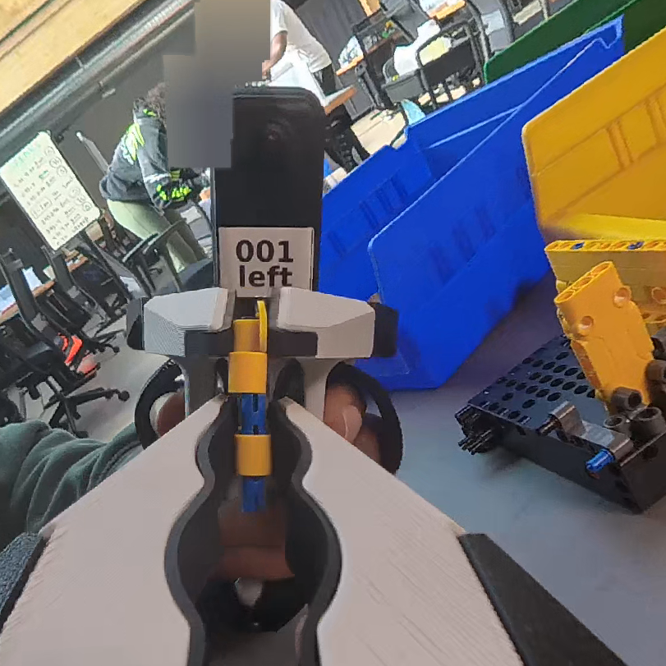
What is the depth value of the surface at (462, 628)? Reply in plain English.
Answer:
The camera sees the surface at (462, 628) at a depth of 7.6 centimeters.
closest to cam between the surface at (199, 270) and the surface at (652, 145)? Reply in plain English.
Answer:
Checking the surface at (199, 270) against the surface at (652, 145), the one with less depth is the surface at (652, 145).
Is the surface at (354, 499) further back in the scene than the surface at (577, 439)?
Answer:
No
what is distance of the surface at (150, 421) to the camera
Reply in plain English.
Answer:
The distance between the lens and the surface at (150, 421) is 23.4 centimeters.
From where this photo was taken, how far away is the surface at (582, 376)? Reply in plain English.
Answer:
The depth of the surface at (582, 376) is 30.8 centimeters.
